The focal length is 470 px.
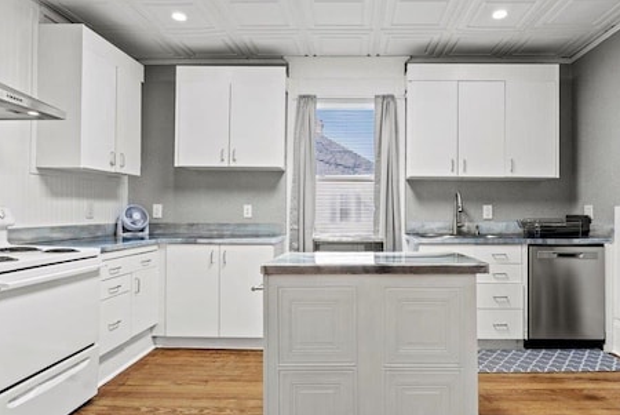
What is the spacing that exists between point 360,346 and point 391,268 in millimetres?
367

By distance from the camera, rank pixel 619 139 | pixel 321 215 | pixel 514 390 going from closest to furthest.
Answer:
1. pixel 514 390
2. pixel 619 139
3. pixel 321 215

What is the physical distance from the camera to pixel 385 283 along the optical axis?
2.00 m

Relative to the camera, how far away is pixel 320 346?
6.63ft

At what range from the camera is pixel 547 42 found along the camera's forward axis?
13.1 feet

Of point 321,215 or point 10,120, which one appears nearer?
point 10,120

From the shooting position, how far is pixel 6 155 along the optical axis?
3.14 meters

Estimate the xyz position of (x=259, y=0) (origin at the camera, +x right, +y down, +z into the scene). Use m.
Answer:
(-0.35, -1.47, 3.36)

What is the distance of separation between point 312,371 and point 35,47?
3020 mm

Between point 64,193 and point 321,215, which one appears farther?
point 321,215

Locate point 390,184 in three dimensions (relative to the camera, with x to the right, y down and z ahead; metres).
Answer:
(0.78, -0.23, 4.46)

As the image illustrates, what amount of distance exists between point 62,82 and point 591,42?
4.31 meters

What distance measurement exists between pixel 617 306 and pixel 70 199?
4388mm

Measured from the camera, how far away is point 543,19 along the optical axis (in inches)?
139

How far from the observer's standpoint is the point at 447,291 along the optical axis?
1968mm

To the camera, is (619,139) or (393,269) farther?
(619,139)

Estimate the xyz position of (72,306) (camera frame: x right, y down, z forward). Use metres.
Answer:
(-1.29, 0.54, 2.68)

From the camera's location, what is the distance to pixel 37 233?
339cm

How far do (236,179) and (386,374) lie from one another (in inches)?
120

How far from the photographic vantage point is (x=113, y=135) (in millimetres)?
3917

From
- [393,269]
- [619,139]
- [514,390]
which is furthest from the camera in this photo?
[619,139]

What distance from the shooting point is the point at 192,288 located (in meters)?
4.02

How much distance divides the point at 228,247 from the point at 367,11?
2.19 metres
